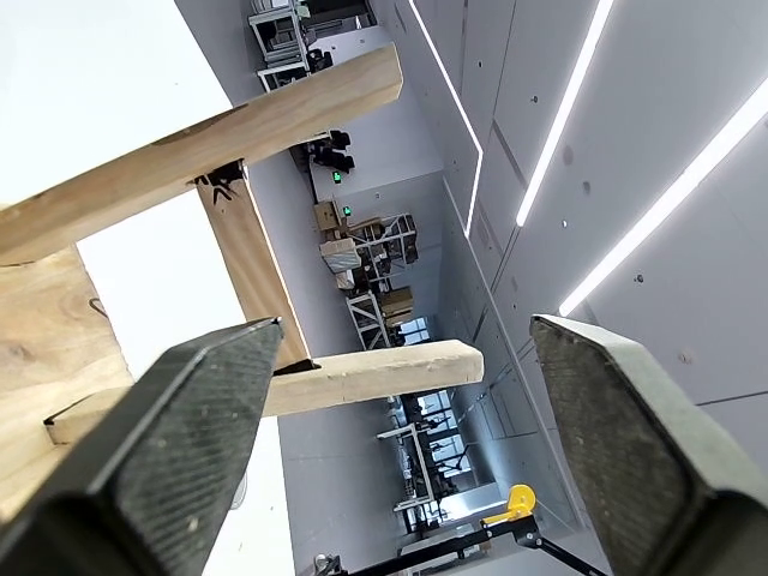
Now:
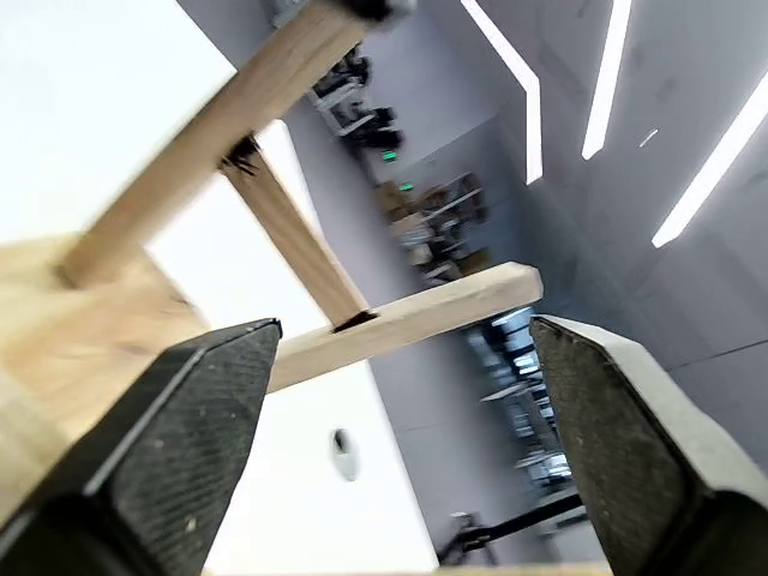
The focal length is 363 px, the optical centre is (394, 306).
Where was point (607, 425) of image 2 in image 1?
on the gripper
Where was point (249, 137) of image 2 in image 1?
moved
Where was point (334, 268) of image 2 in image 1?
moved
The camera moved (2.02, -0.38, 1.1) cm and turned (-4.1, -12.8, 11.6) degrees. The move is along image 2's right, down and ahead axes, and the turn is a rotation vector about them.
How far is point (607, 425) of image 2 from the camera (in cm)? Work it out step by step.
Same point in image 1: it moves with the camera, so can't triangulate
Depth by eye ~ 6.6 cm
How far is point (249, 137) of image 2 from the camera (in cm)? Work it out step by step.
Same point in image 1: it moved, so can't triangulate
Depth by eye ~ 15.2 cm
